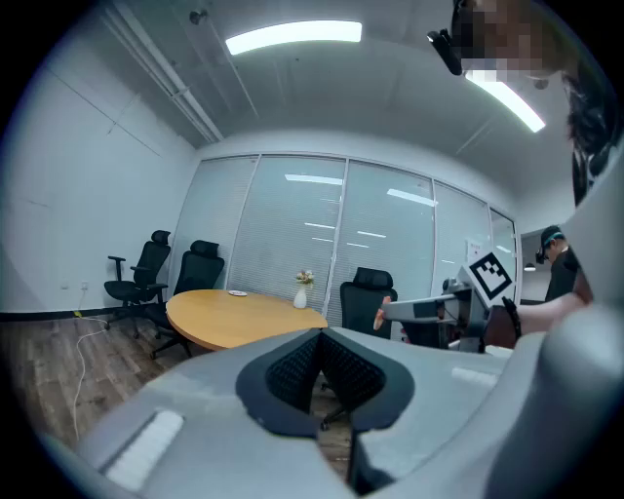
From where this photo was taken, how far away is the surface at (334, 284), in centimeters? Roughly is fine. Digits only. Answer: 134
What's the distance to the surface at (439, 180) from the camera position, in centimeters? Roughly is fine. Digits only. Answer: 136
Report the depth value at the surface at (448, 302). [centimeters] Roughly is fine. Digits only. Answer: 15
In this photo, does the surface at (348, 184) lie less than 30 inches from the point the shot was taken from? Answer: No.
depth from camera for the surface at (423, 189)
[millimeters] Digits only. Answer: 1388
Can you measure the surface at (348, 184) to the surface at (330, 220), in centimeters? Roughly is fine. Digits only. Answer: 46
